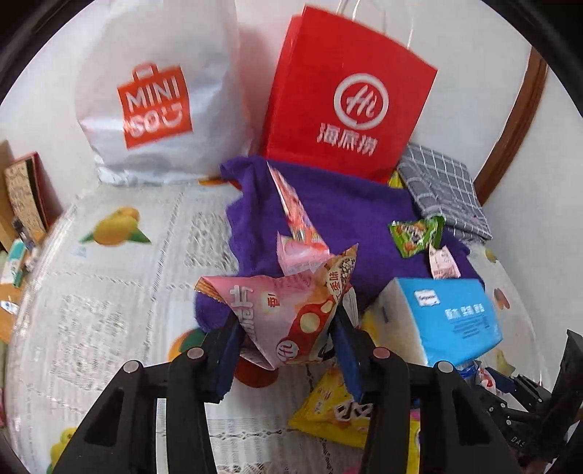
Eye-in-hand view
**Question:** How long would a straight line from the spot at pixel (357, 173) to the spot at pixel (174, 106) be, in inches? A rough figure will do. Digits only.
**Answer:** 11

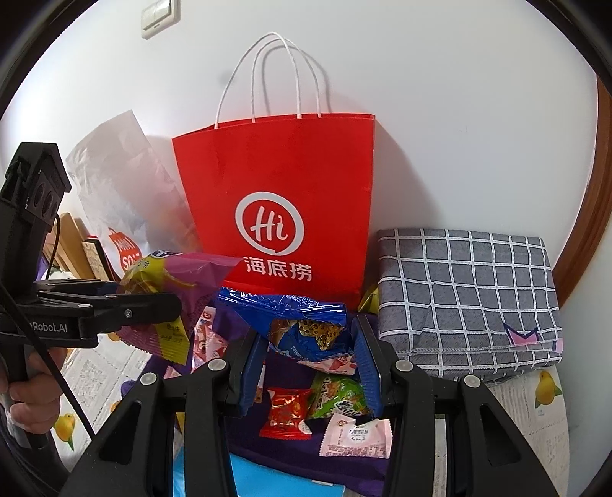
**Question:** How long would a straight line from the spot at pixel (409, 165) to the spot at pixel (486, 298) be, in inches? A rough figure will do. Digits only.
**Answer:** 9

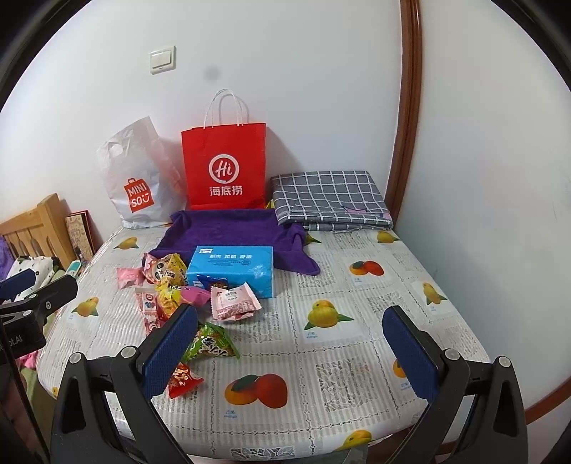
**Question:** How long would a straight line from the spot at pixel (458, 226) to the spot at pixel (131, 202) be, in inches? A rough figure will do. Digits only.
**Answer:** 37

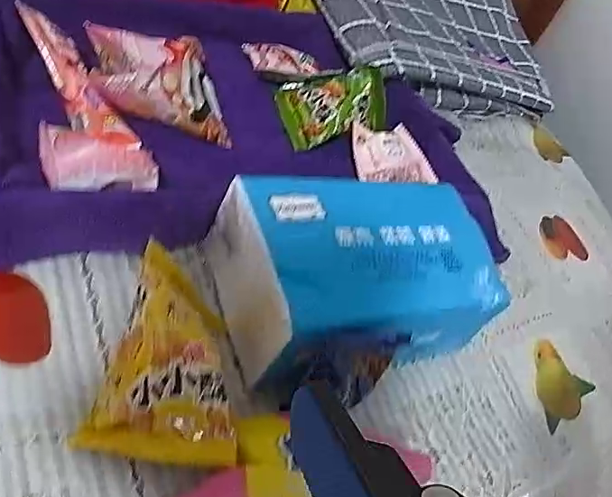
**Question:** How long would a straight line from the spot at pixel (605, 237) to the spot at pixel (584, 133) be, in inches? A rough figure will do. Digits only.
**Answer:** 10

